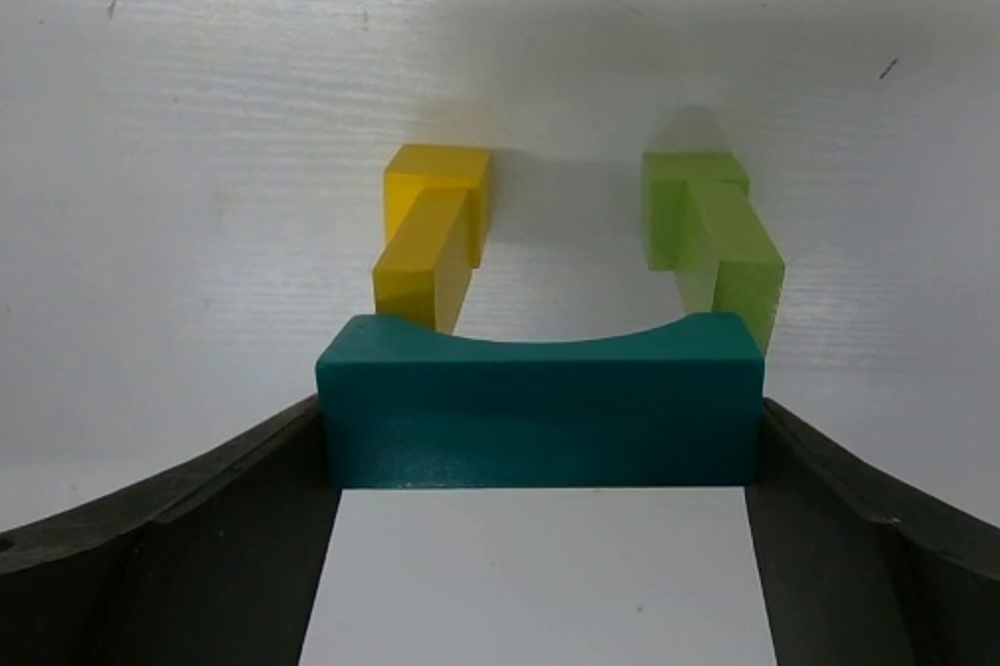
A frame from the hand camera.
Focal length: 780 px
Could the gripper sweep through the whole left half of the photo and hit the green block located at (x=666, y=170)?
Answer:
No
Of the green block located at (x=666, y=170) or the yellow block located at (x=417, y=170), which would a right-moving sweep hit last?
Answer:
The green block
Taking the top-left corner as the origin, which would have the minimum y pixel coordinate, the teal arch block located at (x=659, y=408) or the yellow block located at (x=417, y=170)?
Answer:
The yellow block
If a photographer sorted just the teal arch block located at (x=659, y=408) and the yellow block located at (x=417, y=170) into near and far layers, would the yellow block located at (x=417, y=170) go in the background or the foreground?
Answer:
The background
If the teal arch block located at (x=659, y=408) were picked up and set down right beside the yellow block located at (x=417, y=170), would it have moved mostly toward the camera or away from the camera?
Answer:
Away from the camera
If this photo were flipped top-to-bottom, on which side would the teal arch block located at (x=659, y=408) appear, right or left?
Answer:
Right
